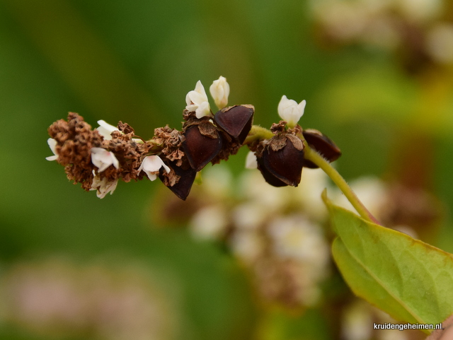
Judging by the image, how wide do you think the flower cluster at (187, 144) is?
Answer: I'd say 1.4 cm.
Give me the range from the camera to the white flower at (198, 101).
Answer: 9.7 cm or so.
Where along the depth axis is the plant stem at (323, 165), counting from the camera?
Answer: That's 9.6 cm.
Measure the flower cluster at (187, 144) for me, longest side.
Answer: 3.4 cm or so.
